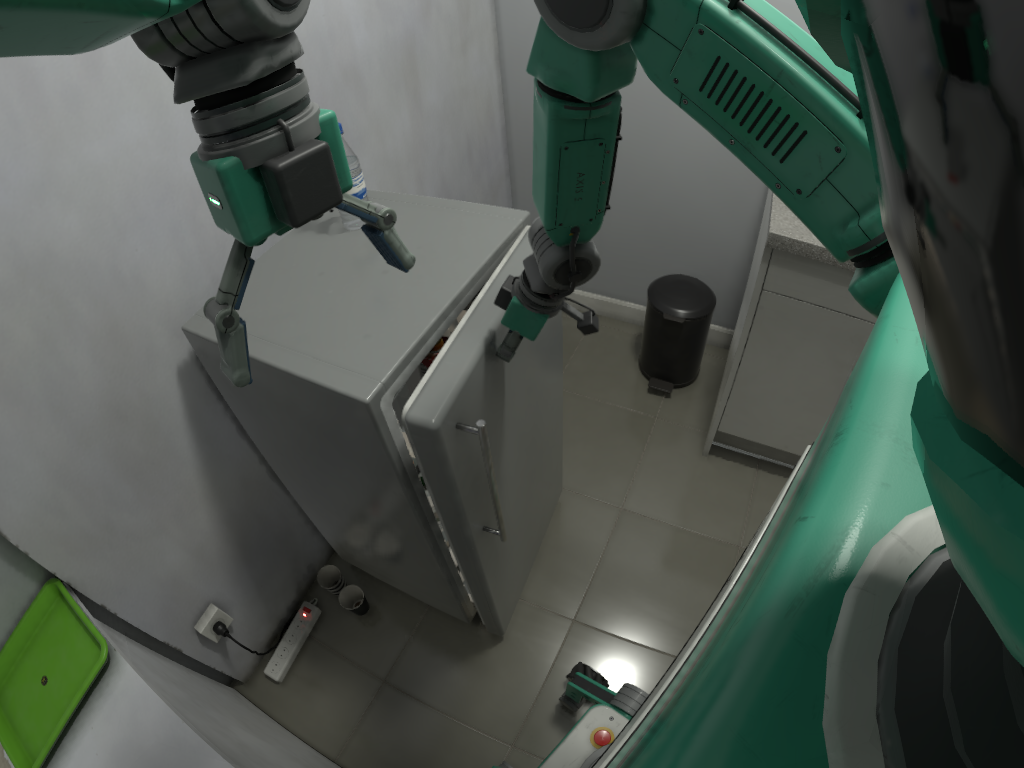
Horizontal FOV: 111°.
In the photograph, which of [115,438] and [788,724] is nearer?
[788,724]

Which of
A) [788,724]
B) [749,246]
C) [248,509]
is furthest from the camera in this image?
[749,246]

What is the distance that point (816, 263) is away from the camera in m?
1.08

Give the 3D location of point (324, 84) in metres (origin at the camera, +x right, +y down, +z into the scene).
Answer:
(-0.424, -0.677, 1.011)

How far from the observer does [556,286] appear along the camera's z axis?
613 millimetres

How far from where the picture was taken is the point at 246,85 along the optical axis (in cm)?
19.6

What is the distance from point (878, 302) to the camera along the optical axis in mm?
271

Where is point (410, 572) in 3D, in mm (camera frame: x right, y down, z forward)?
(-249, 463, 1225)

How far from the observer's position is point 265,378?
78.2 cm

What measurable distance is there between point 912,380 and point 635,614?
1.45m

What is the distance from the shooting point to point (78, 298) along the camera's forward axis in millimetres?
663

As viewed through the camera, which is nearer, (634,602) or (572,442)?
(634,602)

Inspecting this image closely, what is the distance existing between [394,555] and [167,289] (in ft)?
2.51

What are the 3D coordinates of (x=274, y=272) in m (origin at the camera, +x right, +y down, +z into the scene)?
(-0.446, -0.210, 0.910)

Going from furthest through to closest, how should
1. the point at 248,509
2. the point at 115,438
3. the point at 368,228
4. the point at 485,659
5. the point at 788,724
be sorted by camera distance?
1. the point at 485,659
2. the point at 248,509
3. the point at 115,438
4. the point at 368,228
5. the point at 788,724

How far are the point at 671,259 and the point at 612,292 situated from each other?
324 mm

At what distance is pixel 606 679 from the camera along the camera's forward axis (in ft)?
3.93

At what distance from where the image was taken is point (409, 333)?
0.76m

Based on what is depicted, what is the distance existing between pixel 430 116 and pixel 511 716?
170.0 cm

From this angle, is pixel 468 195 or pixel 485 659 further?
pixel 468 195

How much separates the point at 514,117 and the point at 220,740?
79.57 inches

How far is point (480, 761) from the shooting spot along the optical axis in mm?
1136

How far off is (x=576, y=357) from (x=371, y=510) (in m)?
1.28
